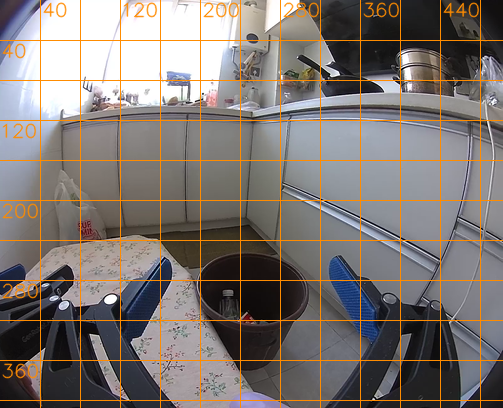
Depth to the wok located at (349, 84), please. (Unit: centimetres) The camera is 67.0 cm from the wok located at (349, 84).
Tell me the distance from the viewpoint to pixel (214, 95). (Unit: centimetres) Its depth is about 151.0 cm.
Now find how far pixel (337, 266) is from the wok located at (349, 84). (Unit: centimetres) approx 90.4 cm
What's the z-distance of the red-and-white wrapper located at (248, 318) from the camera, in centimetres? Approximately 47.2 cm.
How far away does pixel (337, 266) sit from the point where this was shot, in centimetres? 9.8 cm, roughly.
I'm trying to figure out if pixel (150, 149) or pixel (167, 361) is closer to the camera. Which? Looks like pixel (167, 361).
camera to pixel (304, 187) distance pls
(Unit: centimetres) Estimated at 76.8 cm.
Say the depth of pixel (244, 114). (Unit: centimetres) Pixel (244, 114) sits about 109.6 cm away.
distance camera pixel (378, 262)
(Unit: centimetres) Close to 46.0 cm.
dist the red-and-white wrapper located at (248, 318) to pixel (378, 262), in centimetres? About 40.7 cm apart.
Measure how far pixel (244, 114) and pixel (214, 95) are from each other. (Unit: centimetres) Best guess: 65.3 cm.
